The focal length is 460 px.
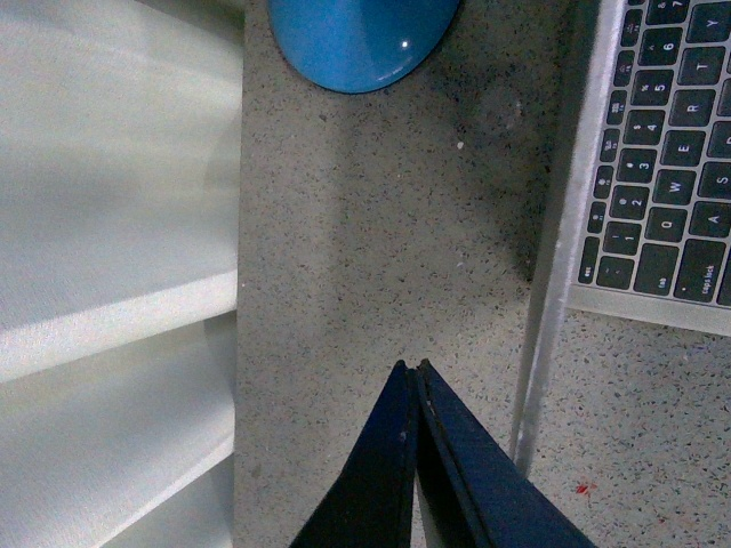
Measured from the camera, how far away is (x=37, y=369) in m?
0.251

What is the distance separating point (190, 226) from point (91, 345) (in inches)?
4.41

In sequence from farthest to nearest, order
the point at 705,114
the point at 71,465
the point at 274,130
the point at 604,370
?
the point at 274,130, the point at 71,465, the point at 604,370, the point at 705,114

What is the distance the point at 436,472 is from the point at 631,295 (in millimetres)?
211

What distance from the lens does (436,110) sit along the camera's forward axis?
284 millimetres

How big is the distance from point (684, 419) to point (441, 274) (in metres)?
0.157

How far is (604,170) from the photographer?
0.239 metres

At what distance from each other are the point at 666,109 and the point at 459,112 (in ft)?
0.354

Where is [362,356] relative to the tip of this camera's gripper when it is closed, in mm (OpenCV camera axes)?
(-11, 35, 234)

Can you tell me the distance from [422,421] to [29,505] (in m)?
0.294

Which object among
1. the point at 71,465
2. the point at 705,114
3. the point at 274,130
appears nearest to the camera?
the point at 705,114

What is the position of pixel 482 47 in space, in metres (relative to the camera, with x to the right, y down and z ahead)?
(0.069, -0.137, 0.266)

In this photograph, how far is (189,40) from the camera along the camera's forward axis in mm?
305

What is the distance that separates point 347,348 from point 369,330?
2.5 cm

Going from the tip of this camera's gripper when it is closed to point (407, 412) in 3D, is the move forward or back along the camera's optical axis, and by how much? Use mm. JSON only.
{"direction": "back", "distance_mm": 21}

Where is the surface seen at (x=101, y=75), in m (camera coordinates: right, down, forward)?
(-0.152, -0.118, 0.260)

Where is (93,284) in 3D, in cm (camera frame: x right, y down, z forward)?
(-16.1, 0.3, 26.8)

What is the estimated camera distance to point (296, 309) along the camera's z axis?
0.358 metres

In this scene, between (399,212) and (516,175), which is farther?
(399,212)

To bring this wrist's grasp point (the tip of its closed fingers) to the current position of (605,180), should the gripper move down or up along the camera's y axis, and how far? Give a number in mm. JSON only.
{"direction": "up", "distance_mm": 74}

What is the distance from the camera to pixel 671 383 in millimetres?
247

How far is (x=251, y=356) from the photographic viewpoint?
15.26 inches

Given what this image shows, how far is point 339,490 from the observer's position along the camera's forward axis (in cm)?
6.4

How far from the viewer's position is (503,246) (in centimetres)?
27.8

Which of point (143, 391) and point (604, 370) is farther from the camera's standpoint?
point (143, 391)

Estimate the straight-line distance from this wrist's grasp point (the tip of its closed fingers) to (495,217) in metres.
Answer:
0.199

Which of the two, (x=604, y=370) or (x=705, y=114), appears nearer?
(x=705, y=114)
